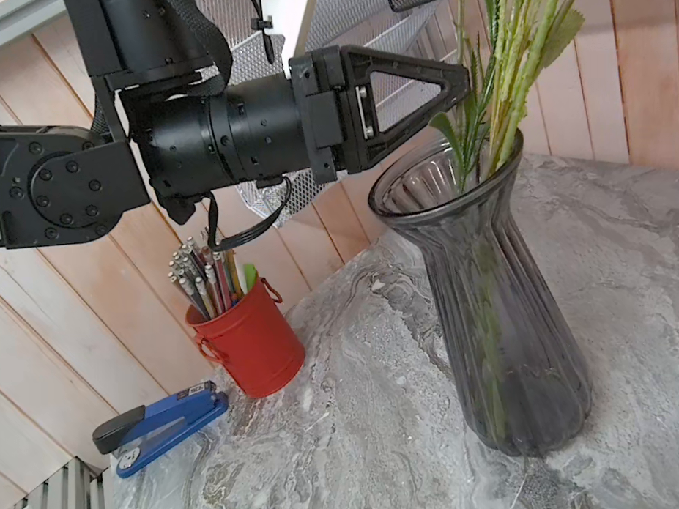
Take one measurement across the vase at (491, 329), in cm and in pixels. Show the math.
Real size ~ 21.7 cm
Opposite edges: (438, 147), (528, 456)
Size in pixels = sqrt((528 - 438)**2 + (456 - 147)**2) = 322 px
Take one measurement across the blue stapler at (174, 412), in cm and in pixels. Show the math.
Real size ~ 14.3 cm
Opposite edges: (109, 454), (215, 386)
Size in pixels = sqrt((215 - 109)**2 + (454 - 386)**2) = 126 px
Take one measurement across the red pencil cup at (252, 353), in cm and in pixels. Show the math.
Real size ~ 11.3 cm
Opposite edges: (232, 307), (271, 394)
Size in pixels = sqrt((271 - 232)**2 + (394 - 307)**2) = 95 px
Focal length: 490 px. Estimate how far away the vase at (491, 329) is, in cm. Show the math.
Depth = focal length * real size / size in pixels = 490 * 21.7 / 322 = 33.0 cm
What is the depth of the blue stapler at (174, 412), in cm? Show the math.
Depth = focal length * real size / size in pixels = 490 * 14.3 / 126 = 55.6 cm
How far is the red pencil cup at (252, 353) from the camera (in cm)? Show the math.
Depth = focal length * real size / size in pixels = 490 * 11.3 / 95 = 58.3 cm
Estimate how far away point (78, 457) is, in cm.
68.5
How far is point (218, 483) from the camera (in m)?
0.51
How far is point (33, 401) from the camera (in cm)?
63.8
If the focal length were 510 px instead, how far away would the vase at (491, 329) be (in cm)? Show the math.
Depth = focal length * real size / size in pixels = 510 * 21.7 / 322 = 34.4 cm
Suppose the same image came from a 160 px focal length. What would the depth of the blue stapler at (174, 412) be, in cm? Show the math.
Depth = focal length * real size / size in pixels = 160 * 14.3 / 126 = 18.2 cm
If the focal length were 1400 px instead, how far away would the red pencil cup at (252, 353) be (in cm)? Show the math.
Depth = focal length * real size / size in pixels = 1400 * 11.3 / 95 = 166.5 cm
